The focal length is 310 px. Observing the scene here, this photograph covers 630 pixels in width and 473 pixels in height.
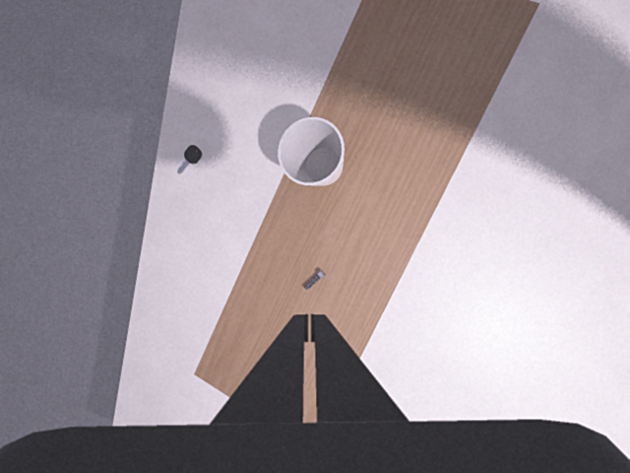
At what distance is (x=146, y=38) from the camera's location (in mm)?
1421

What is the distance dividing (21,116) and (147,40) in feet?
2.595

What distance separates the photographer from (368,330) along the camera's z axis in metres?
0.449

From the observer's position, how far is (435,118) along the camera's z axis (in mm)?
428

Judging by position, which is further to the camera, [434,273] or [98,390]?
[98,390]

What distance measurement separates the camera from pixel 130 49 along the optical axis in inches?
56.65

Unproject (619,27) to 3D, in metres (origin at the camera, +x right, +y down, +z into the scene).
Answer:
(0.372, -0.255, 0.382)

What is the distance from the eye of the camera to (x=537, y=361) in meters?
0.403

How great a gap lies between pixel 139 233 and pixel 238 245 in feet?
3.823

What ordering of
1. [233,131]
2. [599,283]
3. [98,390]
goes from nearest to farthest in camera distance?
[599,283] < [233,131] < [98,390]

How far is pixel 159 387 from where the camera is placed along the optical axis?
20.62 inches

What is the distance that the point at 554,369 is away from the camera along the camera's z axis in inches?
15.71

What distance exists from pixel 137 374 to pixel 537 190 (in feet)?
2.201

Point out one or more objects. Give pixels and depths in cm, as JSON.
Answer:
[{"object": "cup", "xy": [312, 152], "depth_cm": 46.1}, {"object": "bolt", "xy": [315, 279], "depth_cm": 45.5}, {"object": "key", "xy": [190, 157], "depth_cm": 50.5}]

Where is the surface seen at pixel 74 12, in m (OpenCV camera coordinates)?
(-1.157, -1.076, 1.506)

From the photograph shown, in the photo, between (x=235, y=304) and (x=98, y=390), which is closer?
(x=235, y=304)

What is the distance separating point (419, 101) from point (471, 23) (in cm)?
11.8

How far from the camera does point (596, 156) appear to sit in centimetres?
38.8
